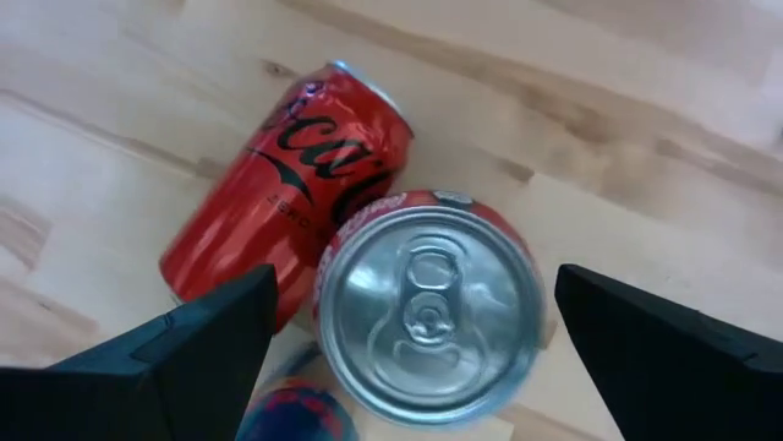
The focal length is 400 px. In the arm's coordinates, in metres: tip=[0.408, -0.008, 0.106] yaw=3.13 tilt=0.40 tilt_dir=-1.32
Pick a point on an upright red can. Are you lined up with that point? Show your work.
Upright red can: at (428, 305)
Where the gripper would land: (429, 287)
Gap right in the picture ≈ 0.000 m
Gap up in the picture ≈ -0.002 m
Picture right, in the arm's axes = (cos(yaw), sin(yaw)) = (cos(3.13), sin(3.13)) = (-1.000, 0.012)
Picture up, in the arm's axes = (-sin(yaw), cos(yaw)) = (-0.012, -1.000)
Move = gap right × picture right + gap up × picture up = 0.000 × (-1.000, 0.012) + (-0.002) × (-0.012, -1.000) = (0.000, 0.002) m
Goal = tip + move = (0.408, -0.008) + (0.000, 0.002) = (0.408, -0.006) m
Distance to move = √(0.000² + 0.002²) = 0.002 m
Lined up (within 0.02 m)? 0.002 < 0.02, so yes
